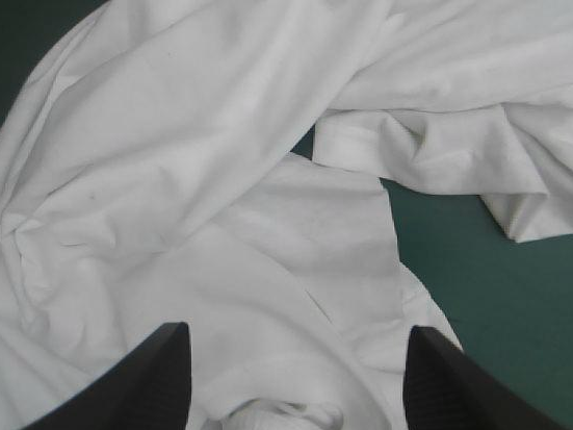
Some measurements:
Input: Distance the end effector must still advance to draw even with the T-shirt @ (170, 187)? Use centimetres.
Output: Measured along the approach axis, the fingertips are short of the T-shirt @ (170, 187) by 13.9 centimetres.
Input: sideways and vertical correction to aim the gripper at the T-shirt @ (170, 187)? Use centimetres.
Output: To face the T-shirt @ (170, 187) head-on, the hand should translate 6.2 centimetres left and 0.1 centimetres up.
